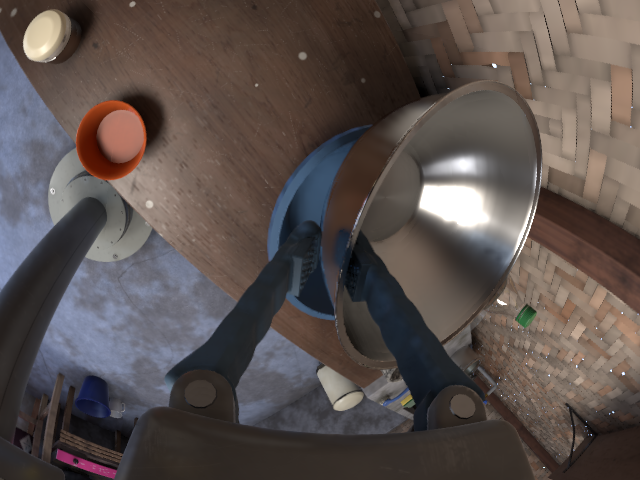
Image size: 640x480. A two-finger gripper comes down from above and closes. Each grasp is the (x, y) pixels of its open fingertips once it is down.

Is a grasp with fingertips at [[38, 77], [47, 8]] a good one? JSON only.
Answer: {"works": true}

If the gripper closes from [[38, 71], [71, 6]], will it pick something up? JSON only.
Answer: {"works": true}

